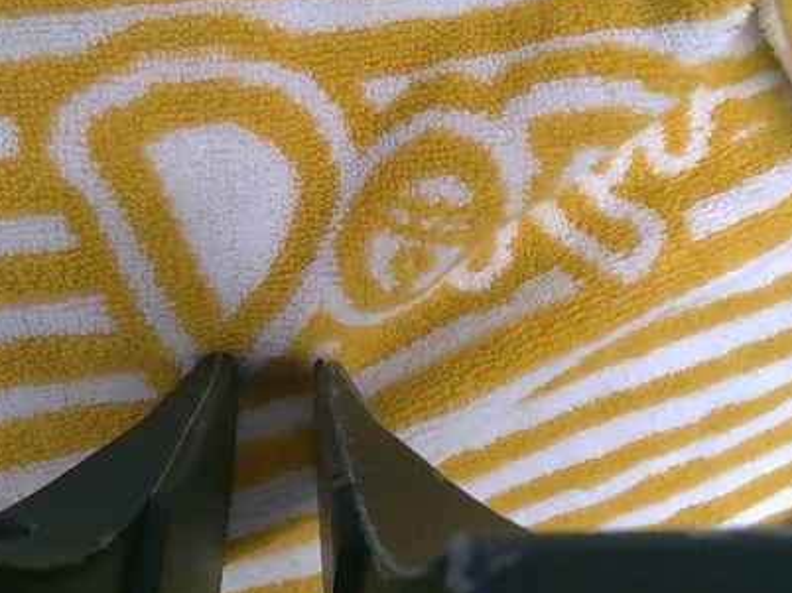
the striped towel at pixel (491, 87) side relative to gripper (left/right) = right
